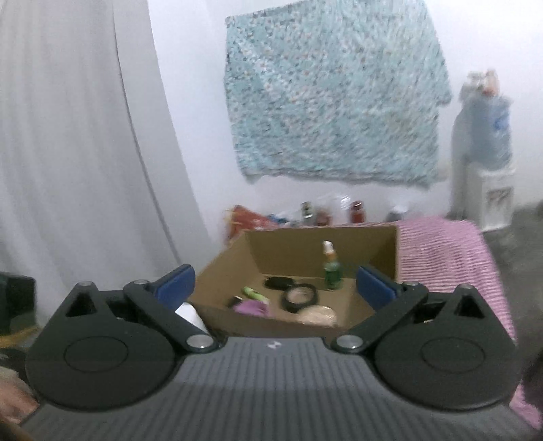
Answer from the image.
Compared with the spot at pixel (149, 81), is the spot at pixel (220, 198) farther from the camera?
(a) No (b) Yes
b
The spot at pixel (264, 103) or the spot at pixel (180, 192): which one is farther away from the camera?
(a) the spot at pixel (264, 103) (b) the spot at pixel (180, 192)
a
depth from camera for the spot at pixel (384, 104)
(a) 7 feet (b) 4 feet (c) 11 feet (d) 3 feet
b
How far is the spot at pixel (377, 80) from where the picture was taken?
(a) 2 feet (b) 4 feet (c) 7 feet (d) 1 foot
b
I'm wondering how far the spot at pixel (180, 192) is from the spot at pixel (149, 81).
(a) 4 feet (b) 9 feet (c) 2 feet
c
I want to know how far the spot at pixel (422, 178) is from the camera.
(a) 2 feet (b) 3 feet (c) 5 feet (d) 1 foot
c
